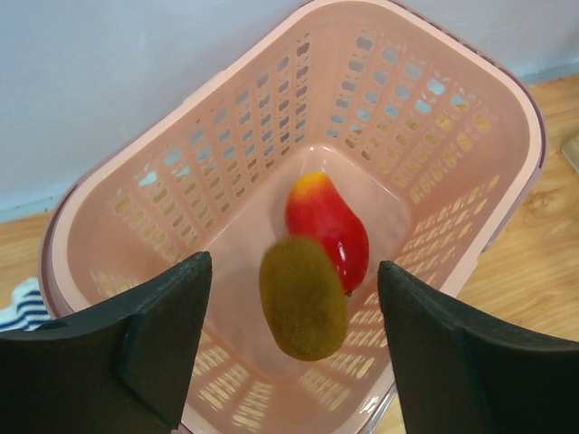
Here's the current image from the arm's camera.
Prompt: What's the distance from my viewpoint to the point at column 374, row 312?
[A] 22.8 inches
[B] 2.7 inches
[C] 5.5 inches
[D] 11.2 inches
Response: D

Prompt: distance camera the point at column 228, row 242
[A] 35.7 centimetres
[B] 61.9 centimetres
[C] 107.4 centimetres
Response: A

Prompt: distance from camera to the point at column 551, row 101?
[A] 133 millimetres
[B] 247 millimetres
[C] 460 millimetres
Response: C

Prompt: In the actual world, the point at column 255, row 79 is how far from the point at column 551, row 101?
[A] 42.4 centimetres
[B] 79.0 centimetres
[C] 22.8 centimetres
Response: A

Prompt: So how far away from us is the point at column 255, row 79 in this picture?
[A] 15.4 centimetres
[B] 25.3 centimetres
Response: B

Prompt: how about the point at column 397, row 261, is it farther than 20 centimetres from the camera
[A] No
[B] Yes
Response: B

